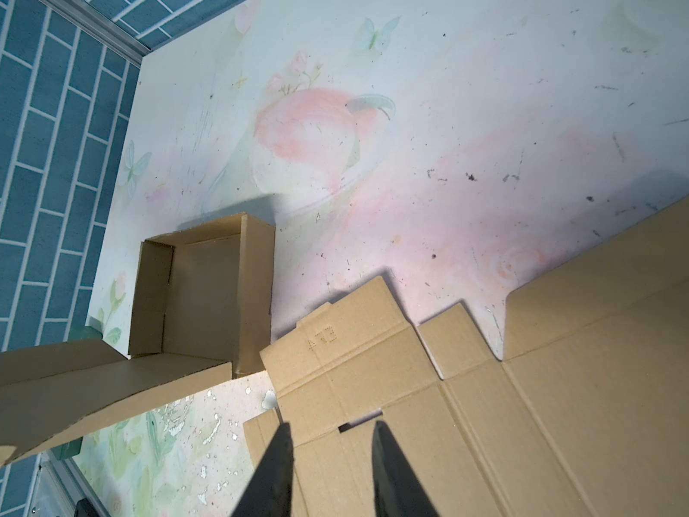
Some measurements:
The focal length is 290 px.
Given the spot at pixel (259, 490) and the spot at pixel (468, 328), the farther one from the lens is the spot at pixel (468, 328).
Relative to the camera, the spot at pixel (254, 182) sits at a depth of 34.3 cm.
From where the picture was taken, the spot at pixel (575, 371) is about 17.4 cm away.
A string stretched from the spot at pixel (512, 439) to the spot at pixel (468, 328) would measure 6.6 cm.
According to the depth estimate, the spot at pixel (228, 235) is 34.3 cm from the camera.
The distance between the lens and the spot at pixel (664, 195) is 17.1 cm.
